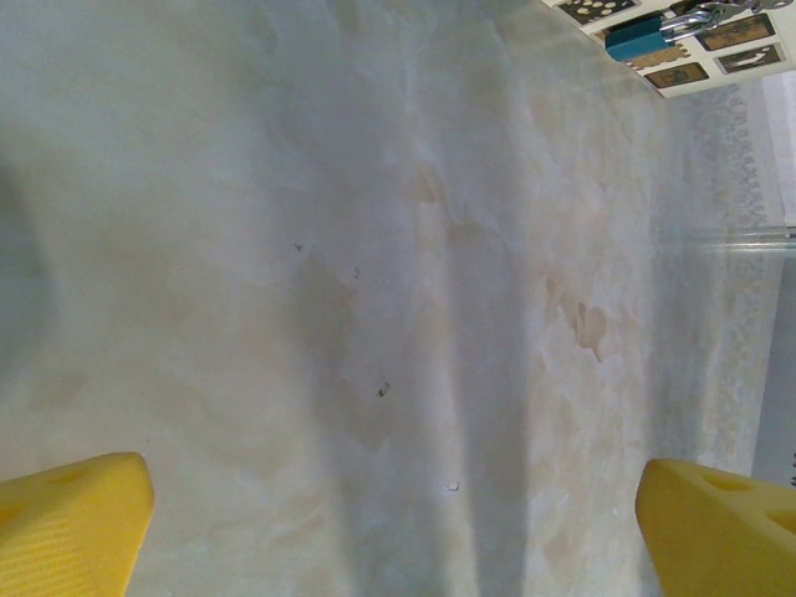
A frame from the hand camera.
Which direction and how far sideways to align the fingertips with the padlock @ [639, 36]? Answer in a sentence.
It's 0.114 m right.

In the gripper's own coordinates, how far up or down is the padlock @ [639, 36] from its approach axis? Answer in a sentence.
In the end effector's frame, the vertical correction needed to align with the padlock @ [639, 36] is 0.084 m up.

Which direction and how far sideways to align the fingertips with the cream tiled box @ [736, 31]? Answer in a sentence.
It's 0.165 m right.

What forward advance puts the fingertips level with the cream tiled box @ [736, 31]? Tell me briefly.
Roughly 0.199 m ahead of the tips.

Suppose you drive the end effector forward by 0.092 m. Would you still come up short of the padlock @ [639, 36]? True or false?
True

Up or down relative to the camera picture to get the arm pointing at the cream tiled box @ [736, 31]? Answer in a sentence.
Head up to aim at the cream tiled box @ [736, 31].

